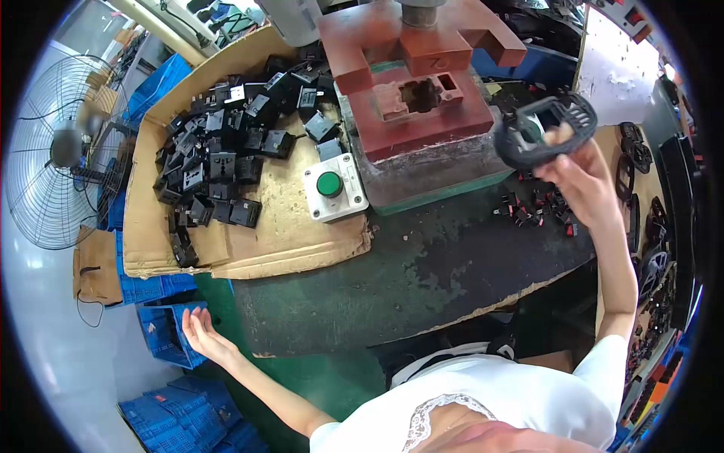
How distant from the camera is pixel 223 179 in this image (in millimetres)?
304

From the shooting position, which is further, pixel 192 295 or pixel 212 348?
pixel 192 295

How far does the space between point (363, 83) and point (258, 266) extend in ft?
0.968

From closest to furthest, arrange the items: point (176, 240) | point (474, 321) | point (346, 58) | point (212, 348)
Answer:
point (346, 58) < point (212, 348) < point (176, 240) < point (474, 321)

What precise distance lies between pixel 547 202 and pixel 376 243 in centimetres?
26.0

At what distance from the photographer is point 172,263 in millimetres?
346

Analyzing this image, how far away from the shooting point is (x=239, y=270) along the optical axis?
1.083 feet

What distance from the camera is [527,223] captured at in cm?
26.1

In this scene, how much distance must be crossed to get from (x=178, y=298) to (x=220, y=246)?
1.469 meters

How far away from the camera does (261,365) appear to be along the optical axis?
144.0 cm

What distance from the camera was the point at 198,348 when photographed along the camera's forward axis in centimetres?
28.7

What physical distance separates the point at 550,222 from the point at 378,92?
0.301 m

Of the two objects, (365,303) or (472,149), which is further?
(365,303)

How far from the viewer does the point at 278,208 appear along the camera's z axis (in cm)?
32.8

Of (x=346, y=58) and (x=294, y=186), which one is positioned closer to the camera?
(x=346, y=58)

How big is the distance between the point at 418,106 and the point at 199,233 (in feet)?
1.325

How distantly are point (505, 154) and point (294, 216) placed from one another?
0.272 metres

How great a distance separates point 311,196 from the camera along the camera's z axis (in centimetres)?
26.9

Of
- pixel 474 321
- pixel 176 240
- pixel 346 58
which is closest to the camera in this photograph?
pixel 346 58

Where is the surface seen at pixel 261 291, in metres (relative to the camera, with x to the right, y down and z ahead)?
(-0.145, 0.100, 0.326)

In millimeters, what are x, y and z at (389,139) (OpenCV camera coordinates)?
(32, -82, 208)

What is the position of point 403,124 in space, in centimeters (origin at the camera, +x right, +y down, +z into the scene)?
(4.6, -9.8, 20.7)

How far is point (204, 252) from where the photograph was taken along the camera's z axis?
0.348 m
